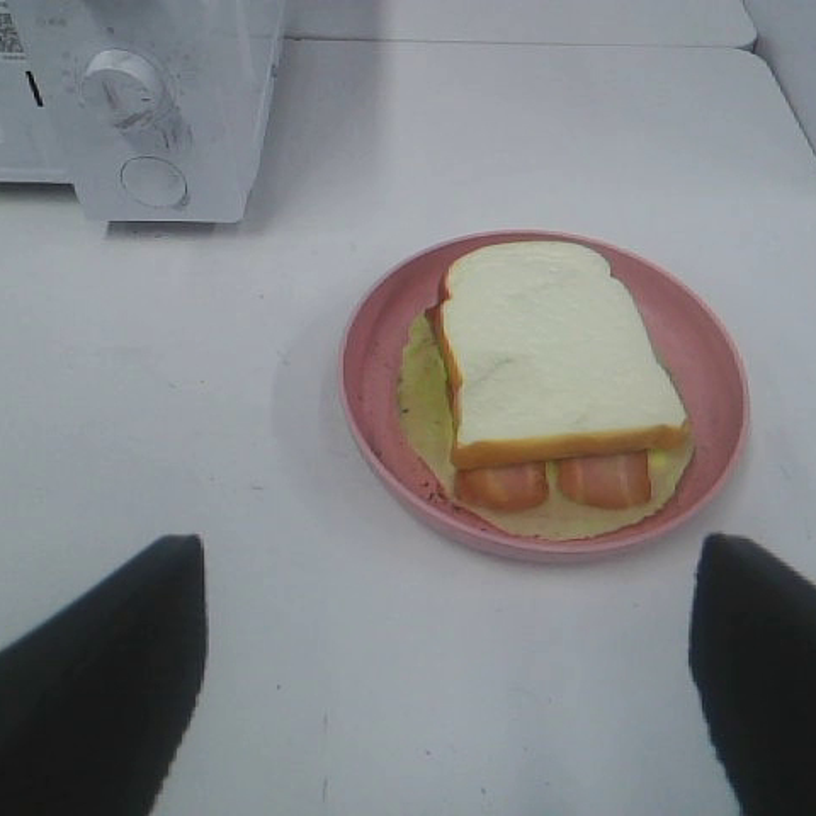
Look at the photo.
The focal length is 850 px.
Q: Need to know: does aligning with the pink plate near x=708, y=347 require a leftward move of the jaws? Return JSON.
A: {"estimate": false}
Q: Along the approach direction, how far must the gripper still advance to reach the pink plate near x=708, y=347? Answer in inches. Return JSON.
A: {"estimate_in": 12.8}
